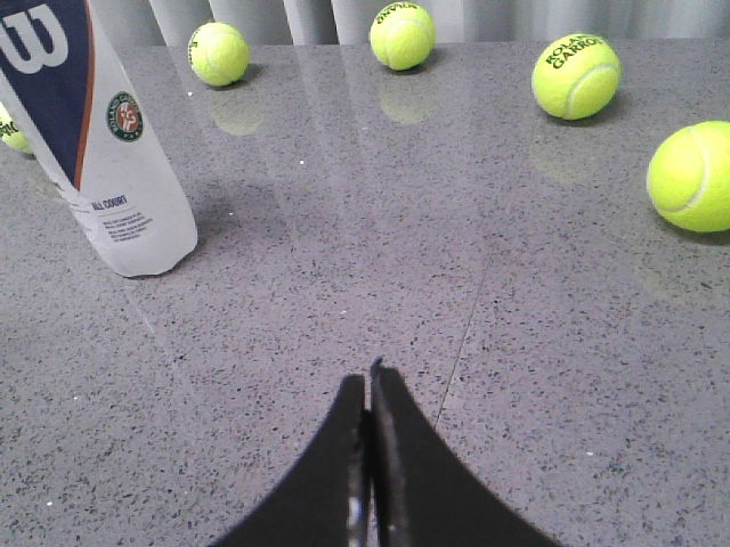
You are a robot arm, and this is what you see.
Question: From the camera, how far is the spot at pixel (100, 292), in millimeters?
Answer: About 409 mm

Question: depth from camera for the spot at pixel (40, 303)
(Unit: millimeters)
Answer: About 412 mm

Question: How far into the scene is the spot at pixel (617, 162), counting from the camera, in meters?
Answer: About 0.422 m

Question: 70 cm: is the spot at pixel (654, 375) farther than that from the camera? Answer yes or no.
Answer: No

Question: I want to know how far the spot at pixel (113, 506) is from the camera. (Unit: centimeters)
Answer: About 28.2 cm

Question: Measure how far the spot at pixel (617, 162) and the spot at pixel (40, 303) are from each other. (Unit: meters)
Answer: About 0.437 m

